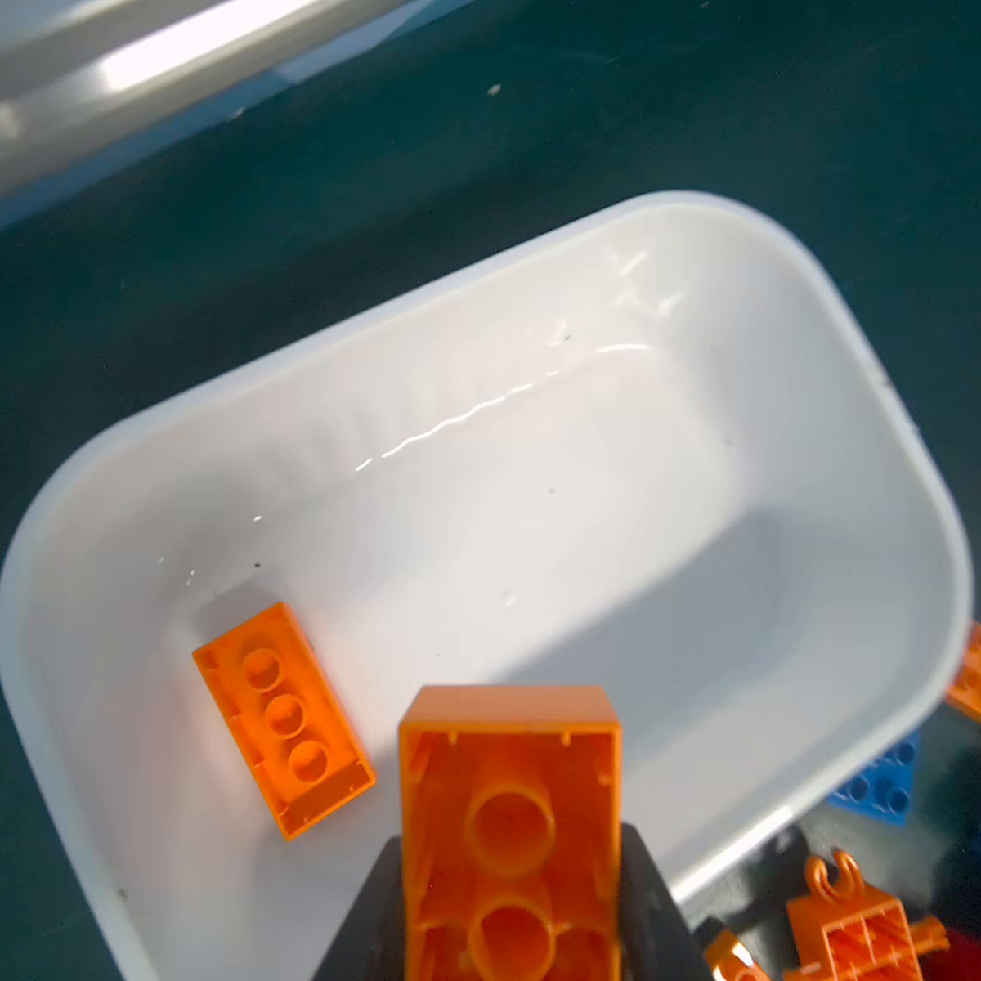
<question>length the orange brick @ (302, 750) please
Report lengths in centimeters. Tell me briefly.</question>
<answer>It's about 6.2 cm long.</answer>
